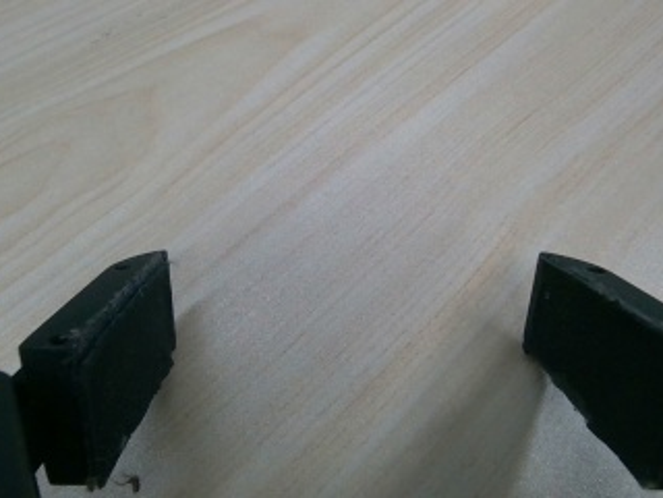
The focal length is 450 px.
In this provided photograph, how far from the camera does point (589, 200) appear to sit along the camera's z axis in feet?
0.415

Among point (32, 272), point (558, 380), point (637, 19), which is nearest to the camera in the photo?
point (558, 380)

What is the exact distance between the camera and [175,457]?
0.093 metres

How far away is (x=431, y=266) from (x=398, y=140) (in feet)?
0.136

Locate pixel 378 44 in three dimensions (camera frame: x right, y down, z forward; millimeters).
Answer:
(16, -69, 154)

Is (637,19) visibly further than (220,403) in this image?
Yes

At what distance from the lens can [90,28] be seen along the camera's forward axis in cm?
15.3

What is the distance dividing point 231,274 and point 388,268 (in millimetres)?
40

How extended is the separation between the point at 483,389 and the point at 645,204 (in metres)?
0.072

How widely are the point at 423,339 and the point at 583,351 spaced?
0.036 m

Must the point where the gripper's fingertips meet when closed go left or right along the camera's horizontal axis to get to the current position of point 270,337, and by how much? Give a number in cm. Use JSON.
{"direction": "left", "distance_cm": 1.9}

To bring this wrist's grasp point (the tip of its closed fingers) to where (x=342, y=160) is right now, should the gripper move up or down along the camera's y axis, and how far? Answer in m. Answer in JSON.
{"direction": "up", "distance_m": 0.033}

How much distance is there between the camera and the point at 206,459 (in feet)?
0.305

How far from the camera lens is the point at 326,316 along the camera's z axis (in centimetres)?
10.8

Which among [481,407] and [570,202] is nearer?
[481,407]

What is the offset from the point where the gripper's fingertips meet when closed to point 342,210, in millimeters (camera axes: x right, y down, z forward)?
(-1, -18, 8)

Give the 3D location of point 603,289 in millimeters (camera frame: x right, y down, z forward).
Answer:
(45, 7, 75)

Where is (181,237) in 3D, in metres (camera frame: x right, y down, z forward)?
(-0.040, -0.003, 0.117)

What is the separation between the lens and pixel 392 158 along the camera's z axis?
131 mm

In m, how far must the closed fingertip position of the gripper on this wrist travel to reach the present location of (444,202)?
0.035

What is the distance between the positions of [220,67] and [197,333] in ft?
0.294

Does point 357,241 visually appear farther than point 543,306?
Yes

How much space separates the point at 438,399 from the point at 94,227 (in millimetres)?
97

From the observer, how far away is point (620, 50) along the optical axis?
0.156m

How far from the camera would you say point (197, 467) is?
3.63 inches

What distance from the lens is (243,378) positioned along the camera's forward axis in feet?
0.331

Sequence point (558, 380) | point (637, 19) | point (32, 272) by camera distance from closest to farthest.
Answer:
point (558, 380) < point (32, 272) < point (637, 19)
